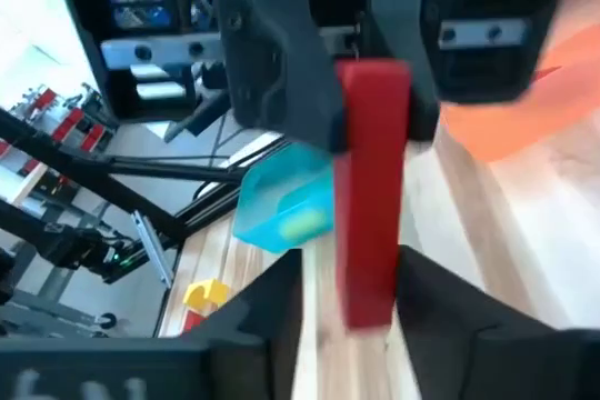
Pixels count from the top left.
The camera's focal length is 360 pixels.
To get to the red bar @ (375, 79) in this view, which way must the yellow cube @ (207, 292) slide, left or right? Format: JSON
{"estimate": "right"}
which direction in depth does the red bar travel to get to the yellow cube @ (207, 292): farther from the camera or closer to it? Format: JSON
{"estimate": "farther"}
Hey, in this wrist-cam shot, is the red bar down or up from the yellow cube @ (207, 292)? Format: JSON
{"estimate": "up"}
